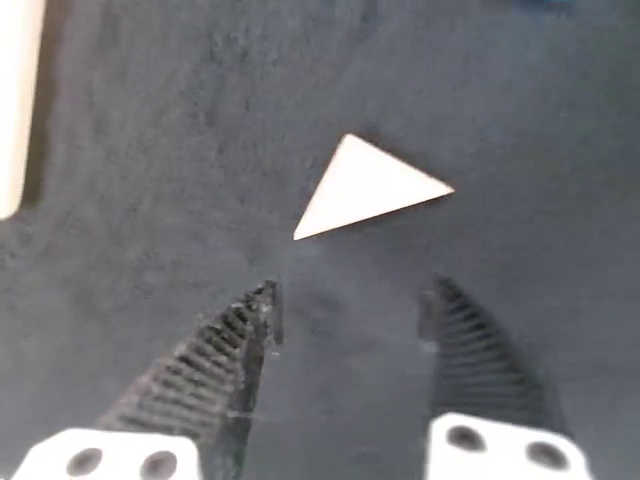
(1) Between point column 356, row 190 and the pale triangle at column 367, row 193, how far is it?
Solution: ~0.4 centimeters.
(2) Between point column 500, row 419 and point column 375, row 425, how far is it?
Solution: ~10.7 centimeters.
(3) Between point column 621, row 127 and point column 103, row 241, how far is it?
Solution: ~16.4 centimeters.
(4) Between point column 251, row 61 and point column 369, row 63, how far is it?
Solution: ~3.3 centimeters.
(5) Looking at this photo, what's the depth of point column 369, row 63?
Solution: ~12.8 centimeters.
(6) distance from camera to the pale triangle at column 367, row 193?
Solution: ~14.3 centimeters.
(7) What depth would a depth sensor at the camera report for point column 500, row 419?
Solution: ~8.1 centimeters.
